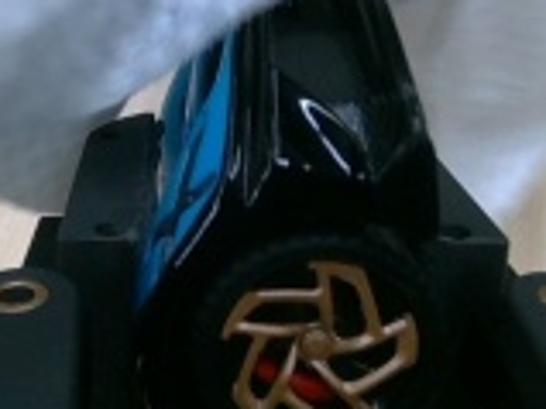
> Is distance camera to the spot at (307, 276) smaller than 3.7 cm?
No
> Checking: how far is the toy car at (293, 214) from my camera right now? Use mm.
72 mm
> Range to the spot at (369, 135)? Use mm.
74 mm
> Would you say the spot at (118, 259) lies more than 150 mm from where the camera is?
No
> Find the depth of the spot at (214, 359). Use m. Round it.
0.07 m
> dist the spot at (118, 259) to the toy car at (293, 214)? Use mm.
18 mm
